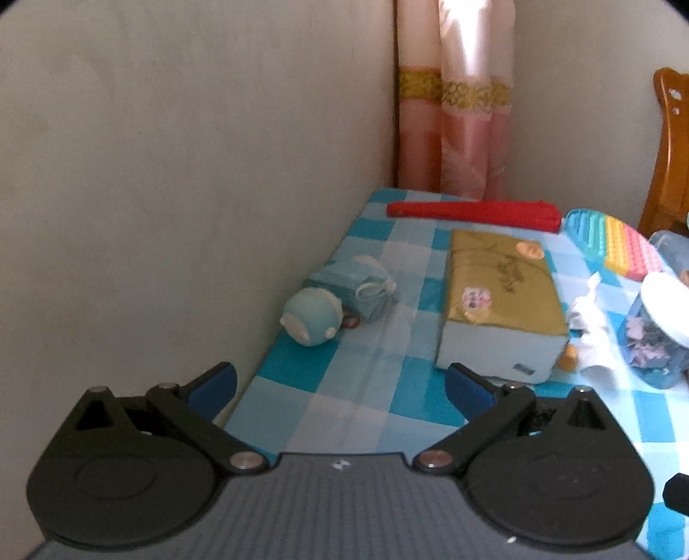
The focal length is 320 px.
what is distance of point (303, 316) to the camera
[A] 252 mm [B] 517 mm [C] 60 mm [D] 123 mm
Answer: A
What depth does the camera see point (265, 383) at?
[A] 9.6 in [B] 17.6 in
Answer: A
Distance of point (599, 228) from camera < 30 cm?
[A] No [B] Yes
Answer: A
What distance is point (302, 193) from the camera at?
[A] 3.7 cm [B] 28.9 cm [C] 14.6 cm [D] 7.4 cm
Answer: B
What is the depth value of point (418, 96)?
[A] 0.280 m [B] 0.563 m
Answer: B
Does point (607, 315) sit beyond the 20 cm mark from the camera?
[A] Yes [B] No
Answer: A
